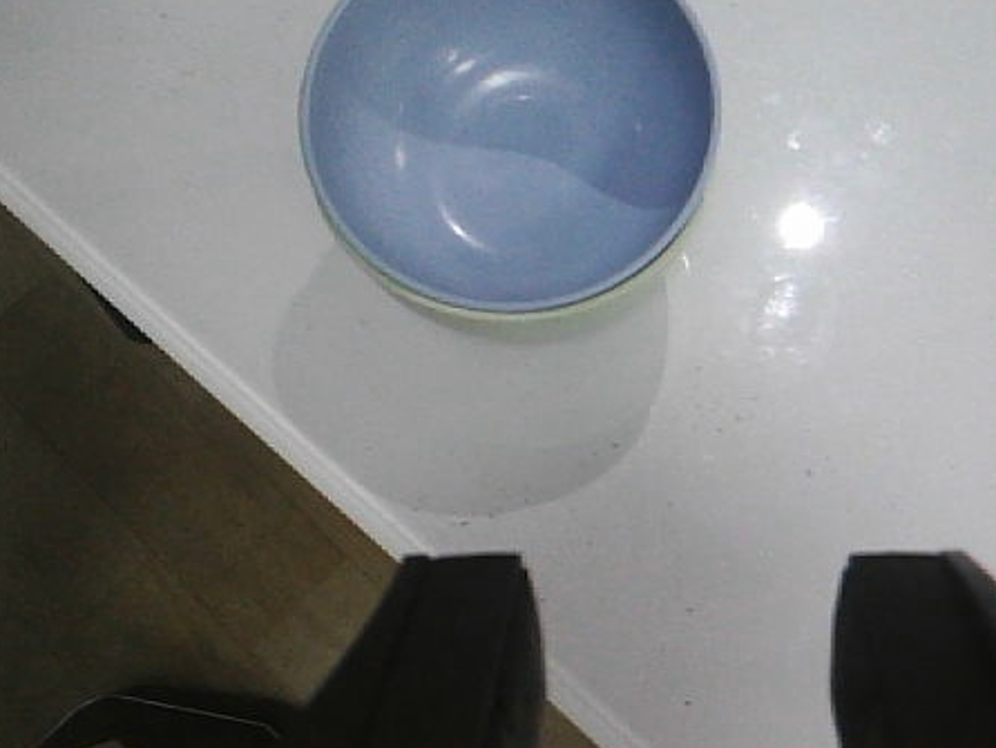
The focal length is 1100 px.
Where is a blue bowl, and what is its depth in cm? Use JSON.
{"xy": [512, 97], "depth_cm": 41.2}
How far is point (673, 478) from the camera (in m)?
0.382
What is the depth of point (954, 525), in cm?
38.0
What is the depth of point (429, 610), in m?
0.099
